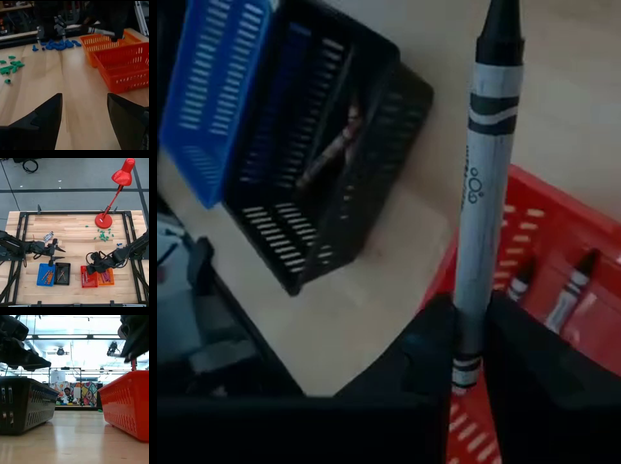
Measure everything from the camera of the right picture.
Q: The grey crayon located at (479, 169) - up or down from the gripper's centerline in the wrist image?
A: Up.
